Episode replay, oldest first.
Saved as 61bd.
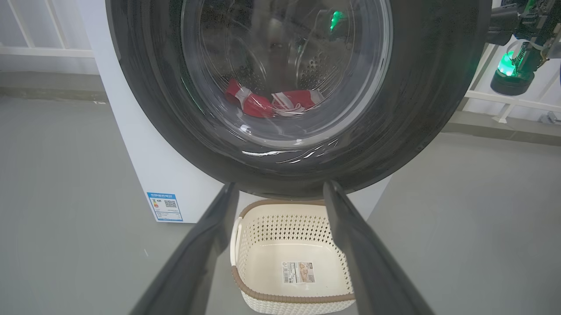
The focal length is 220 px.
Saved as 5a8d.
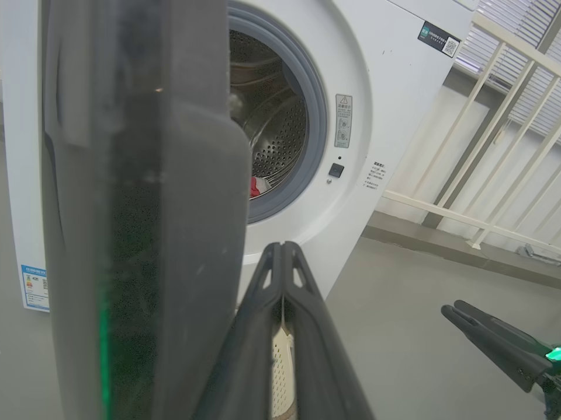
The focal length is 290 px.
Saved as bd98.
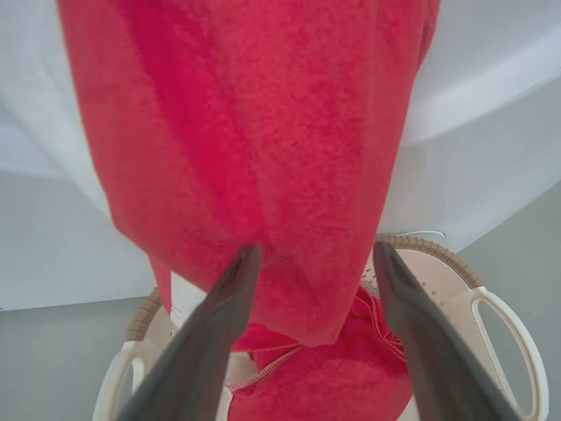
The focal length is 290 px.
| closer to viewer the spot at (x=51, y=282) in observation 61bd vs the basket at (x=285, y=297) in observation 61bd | the basket at (x=285, y=297) in observation 61bd |
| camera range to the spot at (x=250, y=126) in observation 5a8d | 29 in |
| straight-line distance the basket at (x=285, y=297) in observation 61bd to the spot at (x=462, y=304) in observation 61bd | 19 in |
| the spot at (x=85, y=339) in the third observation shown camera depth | 14 in |
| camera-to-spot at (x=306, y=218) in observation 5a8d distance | 21 in |
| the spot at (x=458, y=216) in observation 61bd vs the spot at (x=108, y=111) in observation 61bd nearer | the spot at (x=458, y=216) in observation 61bd |
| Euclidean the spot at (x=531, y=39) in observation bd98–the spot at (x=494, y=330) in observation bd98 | 16 in |
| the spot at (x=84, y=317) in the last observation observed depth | 14 in |
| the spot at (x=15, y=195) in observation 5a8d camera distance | 17 in |
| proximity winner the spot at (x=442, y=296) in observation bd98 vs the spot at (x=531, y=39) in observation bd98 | the spot at (x=531, y=39) in observation bd98 |
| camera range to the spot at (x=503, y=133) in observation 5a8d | 55 in |
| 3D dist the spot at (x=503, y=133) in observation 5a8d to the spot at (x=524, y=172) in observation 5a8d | 10 in |
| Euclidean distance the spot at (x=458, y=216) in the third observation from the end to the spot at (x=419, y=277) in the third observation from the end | 13 in |
